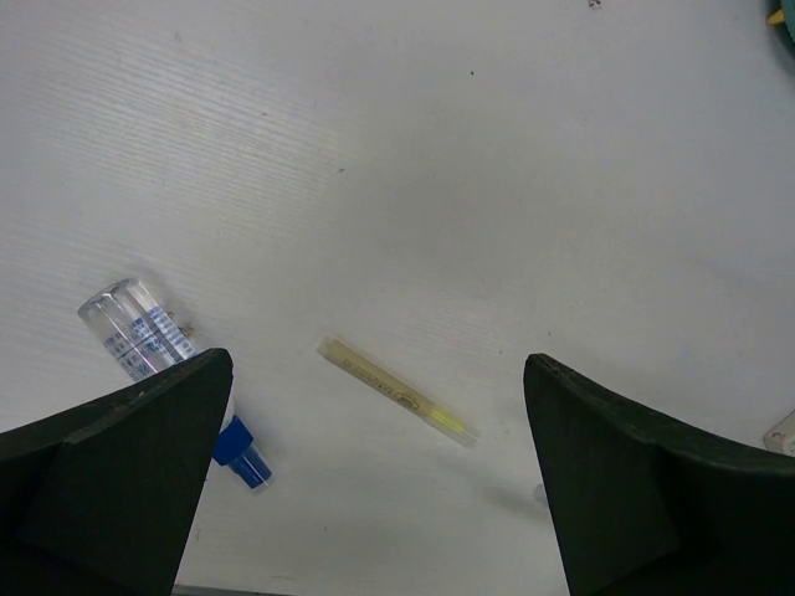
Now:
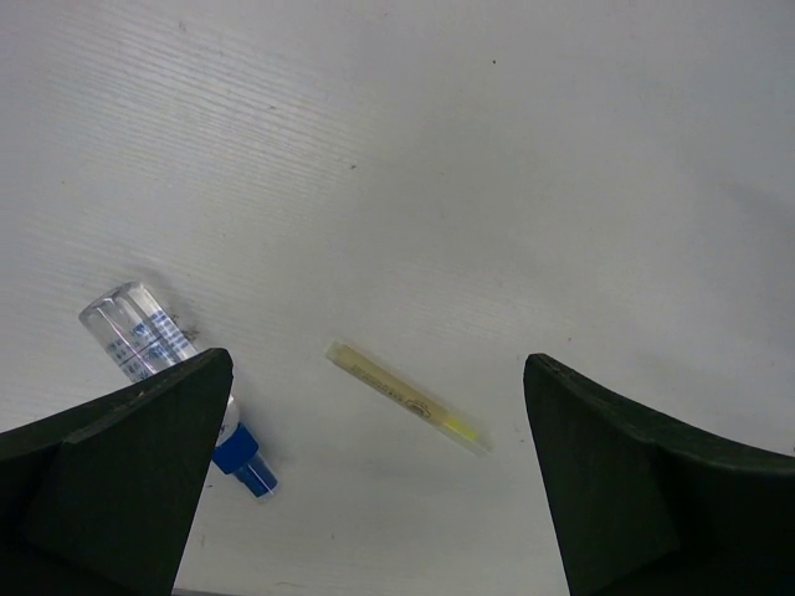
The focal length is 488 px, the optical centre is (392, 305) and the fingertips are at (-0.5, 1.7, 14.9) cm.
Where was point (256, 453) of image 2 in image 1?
[251, 445]
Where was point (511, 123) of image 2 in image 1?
[489, 131]
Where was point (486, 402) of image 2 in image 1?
[471, 395]
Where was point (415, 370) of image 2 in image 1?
[403, 364]
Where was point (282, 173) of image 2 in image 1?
[274, 176]
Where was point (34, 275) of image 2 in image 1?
[32, 273]
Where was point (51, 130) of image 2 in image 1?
[50, 134]
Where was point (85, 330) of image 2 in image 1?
[83, 326]
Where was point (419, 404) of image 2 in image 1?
[408, 396]
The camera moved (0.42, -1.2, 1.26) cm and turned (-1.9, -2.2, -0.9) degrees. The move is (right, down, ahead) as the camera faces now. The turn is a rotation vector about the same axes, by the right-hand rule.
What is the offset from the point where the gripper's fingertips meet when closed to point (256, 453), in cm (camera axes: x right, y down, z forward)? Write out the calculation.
Match in image 1: (251, 445)
Lens distortion: small
Corrected for the turn = (251, 445) rotated by (1.9, 2.2, 0.9) degrees = (270, 424)
Parallax in y = 424 - 453 = -29 px
Pixels from centre = 424 - 305 = 119 px
Depth = (focal length * move down - pixels from centre * move ahead) / parallax = (488 * (-1.2) - 119 * 1.26) / (-29) = (-585.6 - 149.94) / (-29) = -735.54 / (-29) = 25.4 cm
Right of the camera = (x - centre x) * depth / focal length = (256 - 392) * 25.4 / 488 = -7.1 cm
Down from the camera = (y - centre y) * depth / focal length = (453 - 305) * 25.4 / 488 = 7.7 cm
Offset = (right, down, depth) - fingertips = (-7.1, 7.7, 25.4) - (-0.5, 1.7, 14.9) = (-6.6, 6.0, 10.5) cm
Would the fingertips close on that exact spot? no
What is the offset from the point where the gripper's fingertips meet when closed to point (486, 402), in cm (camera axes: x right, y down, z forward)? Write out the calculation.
Match in image 1: (471, 395)
Lens distortion: small
Corrected for the turn = (471, 395) rotated by (1.9, 2.2, 0.9) degrees = (489, 380)
Parallax in y = 380 - 402 = -22 px
Pixels from centre = 380 - 305 = 75 px
Depth = (focal length * move down - pixels from centre * move ahead) / parallax = (488 * (-1.2) - 75 * 1.26) / (-22) = (-585.6 - 94.5) / (-22) = -680.1 / (-22) = 30.9 cm
Right of the camera = (x - centre x) * depth / focal length = (486 - 392) * 30.9 / 488 = 6.0 cm
Down from the camera = (y - centre y) * depth / focal length = (402 - 305) * 30.9 / 488 = 6.1 cm
Offset = (right, down, depth) - fingertips = (6.0, 6.1, 30.9) - (-0.5, 1.7, 14.9) = (6.5, 4.4, 16.0) cm
Would the fingertips close on that exact spot? no
